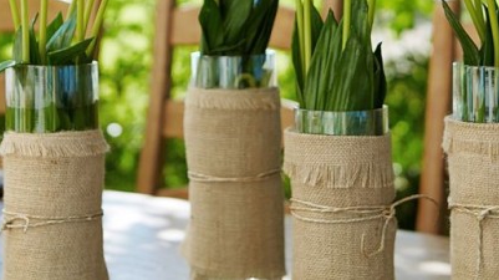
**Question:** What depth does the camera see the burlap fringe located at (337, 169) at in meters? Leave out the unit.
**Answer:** 1.57

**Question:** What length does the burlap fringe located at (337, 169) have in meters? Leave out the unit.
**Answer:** 0.10

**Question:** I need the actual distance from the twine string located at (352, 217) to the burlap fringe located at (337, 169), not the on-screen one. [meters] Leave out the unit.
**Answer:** 0.05

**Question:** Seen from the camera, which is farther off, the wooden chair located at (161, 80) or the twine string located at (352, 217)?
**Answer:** wooden chair

